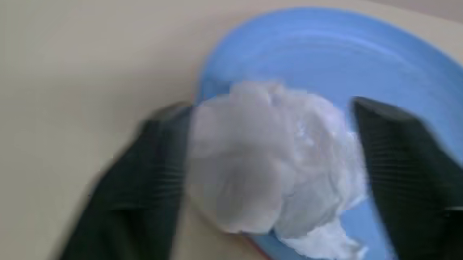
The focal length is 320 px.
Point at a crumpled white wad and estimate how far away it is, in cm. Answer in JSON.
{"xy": [275, 175], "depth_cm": 12.2}
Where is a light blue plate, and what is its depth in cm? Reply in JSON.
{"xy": [436, 86], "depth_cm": 22.8}
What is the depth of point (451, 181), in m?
0.063
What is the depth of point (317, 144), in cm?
13.6
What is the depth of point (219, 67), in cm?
19.0
